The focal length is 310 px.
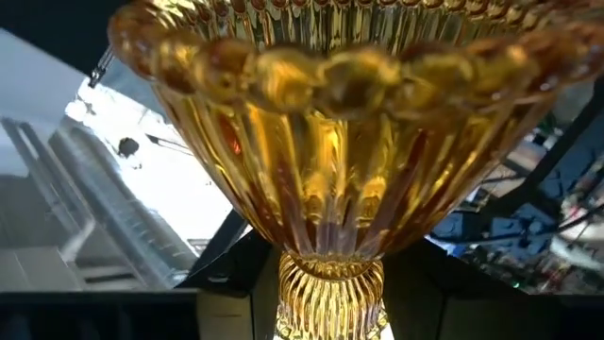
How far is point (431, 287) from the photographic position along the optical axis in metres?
0.064

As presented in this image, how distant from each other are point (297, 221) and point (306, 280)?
0.068 ft

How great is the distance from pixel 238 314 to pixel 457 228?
1.284 feet

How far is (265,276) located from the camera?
6.2 cm

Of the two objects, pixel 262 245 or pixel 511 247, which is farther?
pixel 511 247

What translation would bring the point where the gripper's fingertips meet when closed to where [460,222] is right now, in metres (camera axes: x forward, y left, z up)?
(0.269, -0.184, -0.042)

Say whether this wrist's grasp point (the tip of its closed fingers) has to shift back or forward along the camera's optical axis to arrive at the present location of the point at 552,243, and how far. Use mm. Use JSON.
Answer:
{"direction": "forward", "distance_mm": 245}

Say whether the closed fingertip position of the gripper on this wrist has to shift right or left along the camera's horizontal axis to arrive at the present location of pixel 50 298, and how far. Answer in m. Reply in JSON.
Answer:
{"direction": "left", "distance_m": 0.039}

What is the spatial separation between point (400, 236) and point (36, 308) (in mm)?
66

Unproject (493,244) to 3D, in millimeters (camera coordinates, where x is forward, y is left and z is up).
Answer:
(367, -229, -86)

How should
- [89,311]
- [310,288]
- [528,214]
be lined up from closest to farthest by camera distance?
[89,311]
[310,288]
[528,214]

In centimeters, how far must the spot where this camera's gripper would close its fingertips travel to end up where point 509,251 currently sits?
35.5

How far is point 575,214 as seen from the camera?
1.162ft

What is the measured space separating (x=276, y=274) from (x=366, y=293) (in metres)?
0.027

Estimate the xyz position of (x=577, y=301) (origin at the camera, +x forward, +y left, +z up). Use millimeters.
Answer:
(35, -31, -15)

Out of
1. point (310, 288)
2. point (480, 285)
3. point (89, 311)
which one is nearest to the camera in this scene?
point (89, 311)

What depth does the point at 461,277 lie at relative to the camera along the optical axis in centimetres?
6.1

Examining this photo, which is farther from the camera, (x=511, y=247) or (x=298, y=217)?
(x=511, y=247)

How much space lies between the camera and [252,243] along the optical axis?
0.246 ft

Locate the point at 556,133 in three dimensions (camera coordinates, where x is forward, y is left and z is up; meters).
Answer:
(0.371, -0.309, 0.049)

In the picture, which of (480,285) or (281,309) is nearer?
(480,285)

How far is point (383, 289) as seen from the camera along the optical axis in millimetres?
90

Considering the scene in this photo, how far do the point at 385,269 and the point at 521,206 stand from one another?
0.362m

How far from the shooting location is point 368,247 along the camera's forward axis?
0.074 meters

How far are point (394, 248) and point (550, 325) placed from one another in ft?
0.131

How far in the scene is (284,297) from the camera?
0.278ft

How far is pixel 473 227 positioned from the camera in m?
0.373
